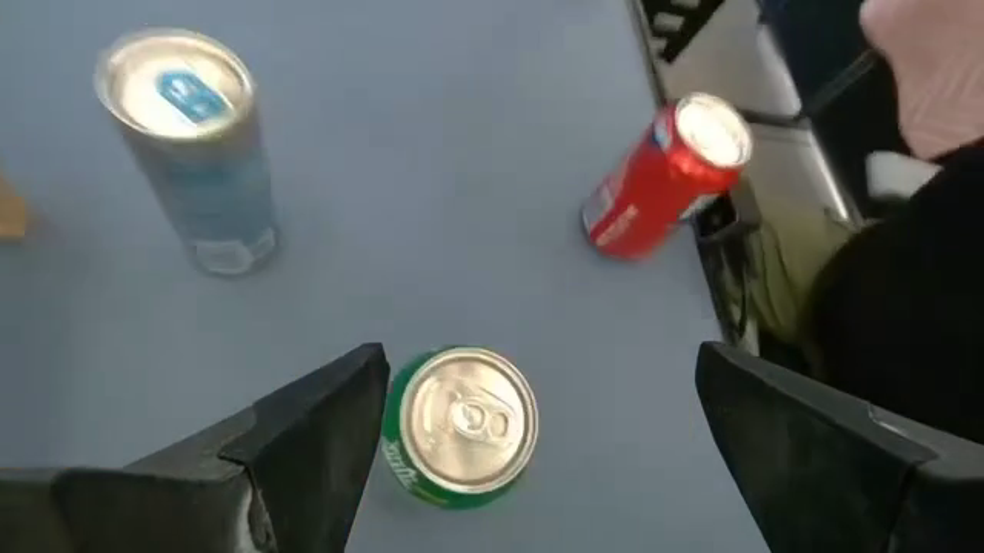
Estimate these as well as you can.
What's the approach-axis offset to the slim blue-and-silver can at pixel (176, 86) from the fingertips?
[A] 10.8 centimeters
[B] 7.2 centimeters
A
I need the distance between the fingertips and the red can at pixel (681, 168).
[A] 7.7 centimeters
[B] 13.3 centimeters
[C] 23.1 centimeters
C
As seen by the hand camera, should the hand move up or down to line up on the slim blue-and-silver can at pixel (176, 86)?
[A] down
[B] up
B
